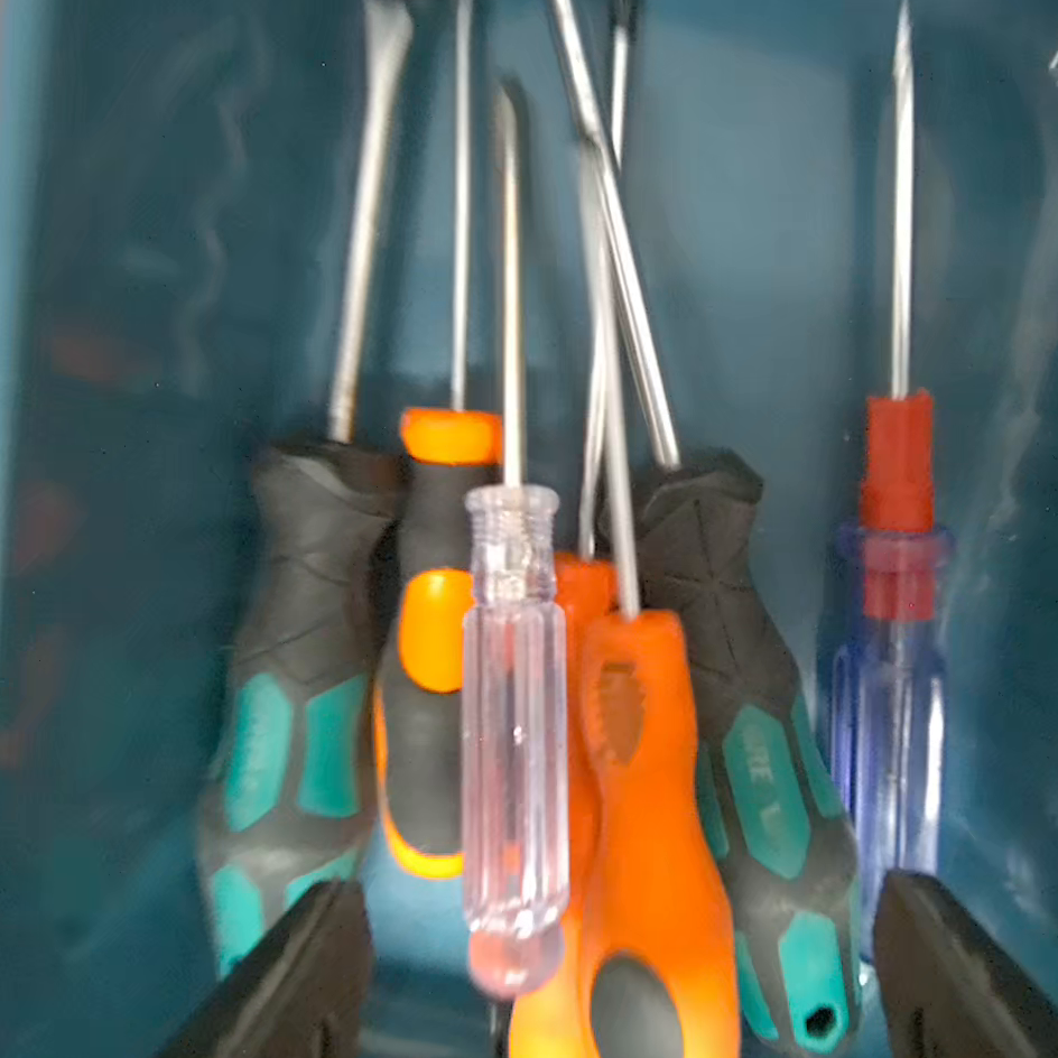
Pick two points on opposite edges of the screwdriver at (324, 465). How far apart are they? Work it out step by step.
Actual size ≈ 2.3 cm
Edges: (259, 455), (403, 478)
Apparent size = √((403 - 259)² + (478 - 455)²) = 146 px
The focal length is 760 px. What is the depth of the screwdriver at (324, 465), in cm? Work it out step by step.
Depth = focal length × actual size / apparent size = 760 × 2.3 / 146 = 12.0 cm
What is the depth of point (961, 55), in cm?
13.7
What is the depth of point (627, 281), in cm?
13.2
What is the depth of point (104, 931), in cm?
11.6
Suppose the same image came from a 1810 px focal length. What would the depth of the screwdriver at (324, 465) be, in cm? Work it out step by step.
Depth = focal length × actual size / apparent size = 1810 × 2.3 / 146 = 28.5 cm
